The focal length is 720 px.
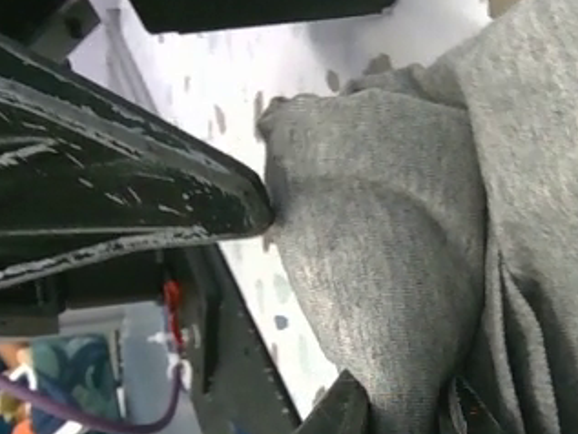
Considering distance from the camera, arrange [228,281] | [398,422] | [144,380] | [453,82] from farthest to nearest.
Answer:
[144,380] → [228,281] → [453,82] → [398,422]

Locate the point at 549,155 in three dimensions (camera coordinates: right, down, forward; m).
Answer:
(0.041, -0.010, 0.110)

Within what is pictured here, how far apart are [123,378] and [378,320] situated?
2.640 ft

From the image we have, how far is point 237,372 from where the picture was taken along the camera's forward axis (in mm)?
349

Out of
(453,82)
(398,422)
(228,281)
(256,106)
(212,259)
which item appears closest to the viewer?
(398,422)

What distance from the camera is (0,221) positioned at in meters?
0.154

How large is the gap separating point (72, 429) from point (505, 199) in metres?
0.758

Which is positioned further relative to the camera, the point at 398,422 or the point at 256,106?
the point at 256,106

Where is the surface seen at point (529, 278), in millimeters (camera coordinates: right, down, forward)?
(41, 10, 117)

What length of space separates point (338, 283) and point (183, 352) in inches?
13.33

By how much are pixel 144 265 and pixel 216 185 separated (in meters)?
0.317

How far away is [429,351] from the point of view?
0.387 feet

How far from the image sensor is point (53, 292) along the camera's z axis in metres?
0.411

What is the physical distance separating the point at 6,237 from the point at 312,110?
0.222ft

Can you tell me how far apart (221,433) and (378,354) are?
291 millimetres

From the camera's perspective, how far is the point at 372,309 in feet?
0.394

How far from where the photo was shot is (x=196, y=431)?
1.517 ft

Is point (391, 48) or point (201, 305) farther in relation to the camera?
point (201, 305)

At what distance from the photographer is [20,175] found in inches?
5.57

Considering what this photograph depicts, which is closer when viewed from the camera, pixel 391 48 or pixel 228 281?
pixel 391 48

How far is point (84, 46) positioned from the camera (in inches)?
26.90

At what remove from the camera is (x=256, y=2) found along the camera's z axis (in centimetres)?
18.8

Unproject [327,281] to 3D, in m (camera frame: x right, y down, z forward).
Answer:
(0.007, 0.011, 0.125)
